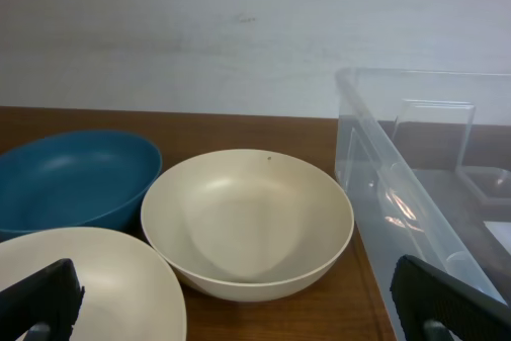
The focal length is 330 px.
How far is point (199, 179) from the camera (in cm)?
38.5
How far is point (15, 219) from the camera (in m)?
0.35
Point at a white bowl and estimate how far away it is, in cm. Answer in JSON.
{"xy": [249, 214], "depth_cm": 37.2}
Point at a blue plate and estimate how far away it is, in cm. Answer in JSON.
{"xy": [73, 179], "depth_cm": 42.6}
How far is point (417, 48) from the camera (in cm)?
54.5
